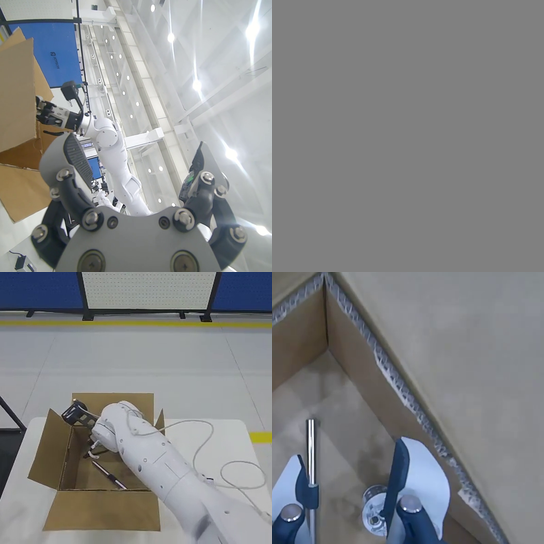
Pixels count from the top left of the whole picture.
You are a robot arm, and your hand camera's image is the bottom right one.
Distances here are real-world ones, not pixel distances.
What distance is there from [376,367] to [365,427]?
0.159m

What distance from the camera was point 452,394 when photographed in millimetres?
154

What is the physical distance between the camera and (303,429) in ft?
0.911

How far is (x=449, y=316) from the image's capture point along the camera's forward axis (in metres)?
0.140

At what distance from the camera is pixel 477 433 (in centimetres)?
15.9

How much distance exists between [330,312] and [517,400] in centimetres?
14.5

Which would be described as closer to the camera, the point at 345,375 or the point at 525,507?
the point at 525,507

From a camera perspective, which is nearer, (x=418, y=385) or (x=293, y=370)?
(x=418, y=385)

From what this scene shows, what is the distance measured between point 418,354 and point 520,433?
0.271 ft

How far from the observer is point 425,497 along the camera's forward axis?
0.088 metres

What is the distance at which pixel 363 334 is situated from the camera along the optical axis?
0.150m

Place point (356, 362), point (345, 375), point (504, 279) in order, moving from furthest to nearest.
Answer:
point (345, 375) > point (356, 362) > point (504, 279)

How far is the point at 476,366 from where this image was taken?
0.478 ft

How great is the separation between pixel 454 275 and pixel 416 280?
2.0cm

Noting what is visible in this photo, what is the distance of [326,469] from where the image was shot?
0.934 feet

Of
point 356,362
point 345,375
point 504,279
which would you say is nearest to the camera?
point 504,279

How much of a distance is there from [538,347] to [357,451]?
0.232m

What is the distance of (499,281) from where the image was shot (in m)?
0.131

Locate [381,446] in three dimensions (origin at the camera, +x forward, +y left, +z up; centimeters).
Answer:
(30.9, 3.8, -5.7)

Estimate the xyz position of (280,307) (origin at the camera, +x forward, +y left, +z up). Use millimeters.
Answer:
(136, 81, 64)

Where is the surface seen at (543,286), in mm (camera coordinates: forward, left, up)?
(129, -66, 59)

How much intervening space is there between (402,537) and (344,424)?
0.780 ft

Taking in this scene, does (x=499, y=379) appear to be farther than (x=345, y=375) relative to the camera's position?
No
